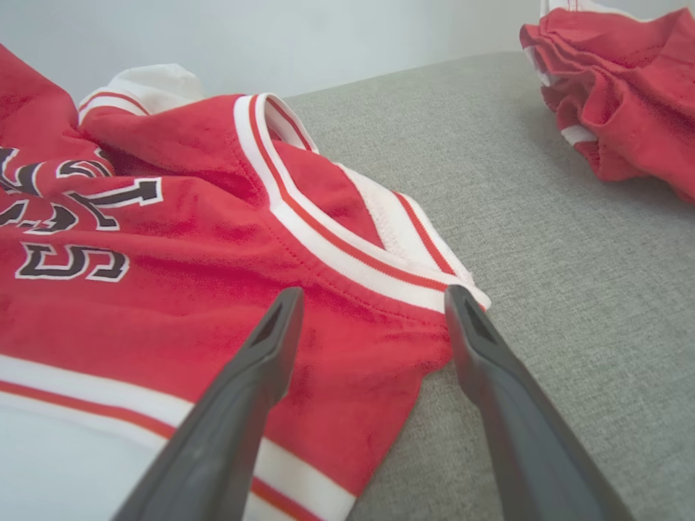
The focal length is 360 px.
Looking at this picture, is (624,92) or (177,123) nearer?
(624,92)

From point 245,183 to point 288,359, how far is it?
118 millimetres

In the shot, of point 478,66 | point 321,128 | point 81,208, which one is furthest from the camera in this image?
point 478,66

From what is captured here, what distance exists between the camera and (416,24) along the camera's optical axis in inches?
19.67

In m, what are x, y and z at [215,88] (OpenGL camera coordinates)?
(-0.178, 0.233, -0.517)

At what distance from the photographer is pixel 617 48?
0.149 meters

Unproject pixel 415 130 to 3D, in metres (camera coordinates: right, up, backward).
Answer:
(0.046, 0.088, -0.242)

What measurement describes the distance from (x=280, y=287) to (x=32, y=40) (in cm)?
54.1

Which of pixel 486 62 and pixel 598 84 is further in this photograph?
pixel 486 62

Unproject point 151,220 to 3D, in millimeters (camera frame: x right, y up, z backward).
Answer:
(-92, 19, -179)

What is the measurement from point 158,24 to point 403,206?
0.487m

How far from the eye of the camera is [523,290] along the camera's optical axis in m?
0.134

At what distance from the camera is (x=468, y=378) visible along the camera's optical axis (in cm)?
8.3

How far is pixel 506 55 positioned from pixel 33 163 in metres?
0.406

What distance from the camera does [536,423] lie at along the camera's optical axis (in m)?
0.061

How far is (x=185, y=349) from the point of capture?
12.8 cm

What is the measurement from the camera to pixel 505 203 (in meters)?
0.171

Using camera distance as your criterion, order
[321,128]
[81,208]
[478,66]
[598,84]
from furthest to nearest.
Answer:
1. [478,66]
2. [321,128]
3. [81,208]
4. [598,84]

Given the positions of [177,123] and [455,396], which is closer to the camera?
[455,396]

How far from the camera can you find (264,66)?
0.510m

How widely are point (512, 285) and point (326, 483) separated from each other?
99 millimetres

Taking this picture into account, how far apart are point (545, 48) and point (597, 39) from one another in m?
0.042

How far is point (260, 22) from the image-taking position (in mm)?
480
